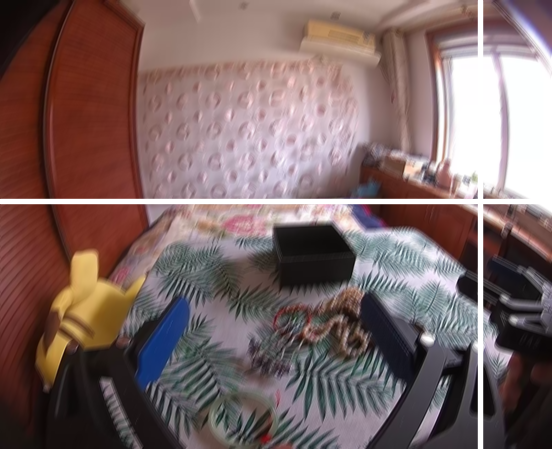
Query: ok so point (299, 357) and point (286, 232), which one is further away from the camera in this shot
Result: point (286, 232)
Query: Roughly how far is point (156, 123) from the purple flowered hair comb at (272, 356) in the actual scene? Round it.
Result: about 2.3 m
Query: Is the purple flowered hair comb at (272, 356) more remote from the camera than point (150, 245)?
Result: no
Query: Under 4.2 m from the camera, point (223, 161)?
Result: yes
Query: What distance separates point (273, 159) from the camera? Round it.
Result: about 2.1 m
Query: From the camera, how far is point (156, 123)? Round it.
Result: about 1.7 m
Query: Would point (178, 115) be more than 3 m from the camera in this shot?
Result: no
